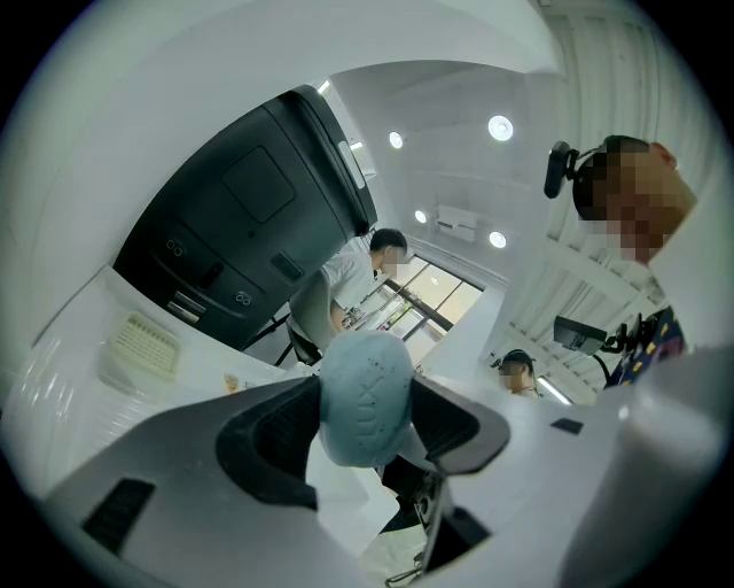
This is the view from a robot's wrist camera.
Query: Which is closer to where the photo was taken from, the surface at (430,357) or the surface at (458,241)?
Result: the surface at (430,357)
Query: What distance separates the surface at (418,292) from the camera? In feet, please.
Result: 19.1 ft
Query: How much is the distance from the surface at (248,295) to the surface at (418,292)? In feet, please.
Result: 18.9 ft
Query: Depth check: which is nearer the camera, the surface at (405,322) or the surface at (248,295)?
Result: the surface at (248,295)
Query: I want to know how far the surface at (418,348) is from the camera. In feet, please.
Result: 15.4 ft
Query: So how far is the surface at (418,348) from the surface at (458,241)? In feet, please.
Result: 11.3 ft
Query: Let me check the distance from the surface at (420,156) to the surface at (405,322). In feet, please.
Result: 15.6 ft
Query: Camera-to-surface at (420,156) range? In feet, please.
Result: 12.0 ft
